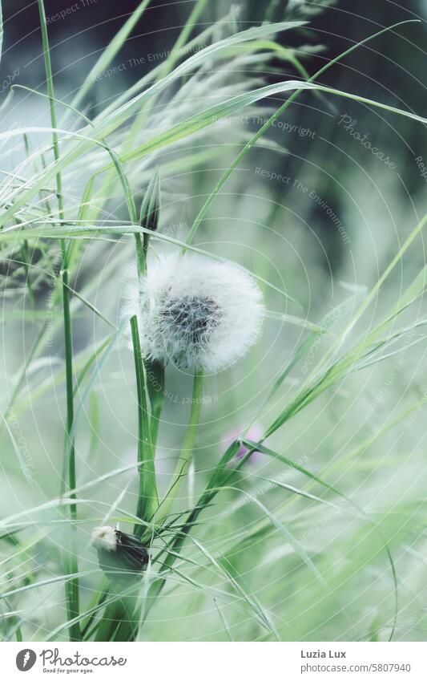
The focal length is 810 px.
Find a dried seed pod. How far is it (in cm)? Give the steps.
Location: (119, 553)
Edge pixels: (95, 528), (140, 576)
Size in pixels = √((140 − 95)² + (576 − 528)²) = 66 px
True size ≈ 2.0 cm
Distance = focal length × true size ÷ size in pixels = 810 × 2.0 ÷ 66 = 24.5 cm
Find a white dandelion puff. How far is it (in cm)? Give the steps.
Location: (195, 312)
Edge pixels: (128, 302), (261, 322)
Size in pixels = √((261 − 128)² + (322 − 302)²) = 134 px
True size ≈ 4.6 cm
Distance = focal length × true size ÷ size in pixels = 810 × 4.6 ÷ 134 = 27.8 cm
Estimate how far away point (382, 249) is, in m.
0.349
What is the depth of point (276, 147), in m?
0.335
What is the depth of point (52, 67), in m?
0.323
